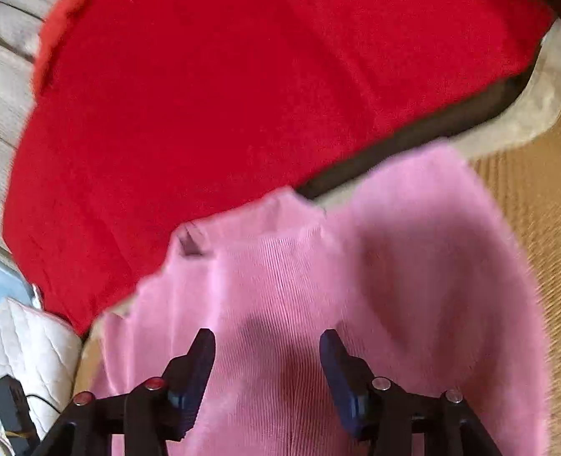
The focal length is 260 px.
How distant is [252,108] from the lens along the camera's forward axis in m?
0.192

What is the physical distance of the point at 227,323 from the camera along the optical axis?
0.490 feet

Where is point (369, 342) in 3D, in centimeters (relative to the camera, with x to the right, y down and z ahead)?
(4.5, 5.5, 11.3)

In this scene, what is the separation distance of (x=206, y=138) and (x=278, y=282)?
0.456 feet

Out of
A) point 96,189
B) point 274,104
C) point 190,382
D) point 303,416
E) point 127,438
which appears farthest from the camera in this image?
point 96,189

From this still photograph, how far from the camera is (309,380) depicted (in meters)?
0.111

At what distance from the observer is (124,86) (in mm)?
197

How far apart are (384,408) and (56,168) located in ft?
1.451

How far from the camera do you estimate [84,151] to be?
241 mm

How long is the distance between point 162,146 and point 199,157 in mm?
42

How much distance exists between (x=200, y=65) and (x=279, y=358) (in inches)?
9.11

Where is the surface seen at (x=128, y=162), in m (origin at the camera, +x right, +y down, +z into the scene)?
(-0.154, -0.073, 0.226)

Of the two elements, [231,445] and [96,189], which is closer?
[231,445]

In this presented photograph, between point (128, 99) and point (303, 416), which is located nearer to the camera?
point (303, 416)

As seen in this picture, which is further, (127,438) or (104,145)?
(104,145)

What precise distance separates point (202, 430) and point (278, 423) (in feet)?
0.180

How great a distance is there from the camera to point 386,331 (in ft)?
0.373

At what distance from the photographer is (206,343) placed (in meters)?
0.100

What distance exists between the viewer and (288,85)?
18.0cm

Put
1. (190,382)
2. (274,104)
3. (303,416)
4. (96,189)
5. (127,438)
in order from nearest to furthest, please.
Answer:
(127,438), (190,382), (303,416), (274,104), (96,189)

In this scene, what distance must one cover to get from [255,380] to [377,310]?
0.076 m

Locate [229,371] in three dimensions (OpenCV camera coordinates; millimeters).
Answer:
(-29, 83, 130)

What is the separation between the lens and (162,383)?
0.217 feet
